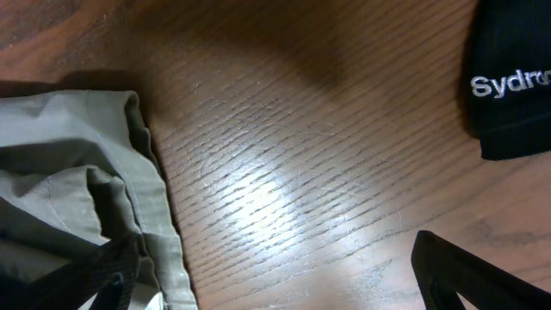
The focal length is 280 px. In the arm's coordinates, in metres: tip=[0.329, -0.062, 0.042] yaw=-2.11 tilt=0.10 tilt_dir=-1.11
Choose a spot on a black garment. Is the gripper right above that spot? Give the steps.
Black garment: pixel (510, 68)
Spot straight below the gripper: (268, 185)
Error right in the picture: about 0.103 m
Error up in the picture: about 0.059 m
Picture right, in the arm's axes = (cos(yaw), sin(yaw)) = (cos(-2.11), sin(-2.11)) = (-0.513, -0.858)
Picture up, in the arm's axes = (-sin(yaw), cos(yaw)) = (0.858, -0.513)
Move = error right * picture right + error up * picture up = 0.103 * (-0.513, -0.858) + 0.059 * (0.858, -0.513) = (-0.002, -0.119) m
Goal = tip + move = (0.329, -0.062) + (-0.002, -0.119) = (0.327, -0.181) m
Distance to move = sqrt((-0.002)^2 + (-0.119)^2) = 0.119 m
Lined up (within 0.02 m)? 0.119 >= 0.02, so no
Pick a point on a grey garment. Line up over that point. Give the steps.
Grey garment: pixel (83, 189)
Spot straight below the gripper: (268, 185)
Error right in the picture: about -0.084 m
Error up in the picture: about 0.007 m
Picture right, in the arm's axes = (cos(yaw), sin(yaw)) = (cos(-2.11), sin(-2.11)) = (-0.513, -0.858)
Picture up, in the arm's axes = (-sin(yaw), cos(yaw)) = (0.858, -0.513)
Move = error right * picture right + error up * picture up = -0.084 * (-0.513, -0.858) + 0.007 * (0.858, -0.513) = (0.049, 0.068) m
Goal = tip + move = (0.329, -0.062) + (0.049, 0.068) = (0.378, 0.006) m
Distance to move = sqrt(0.049^2 + 0.068^2) = 0.084 m
Lined up already (within 0.02 m)? 0.084 >= 0.02, so no
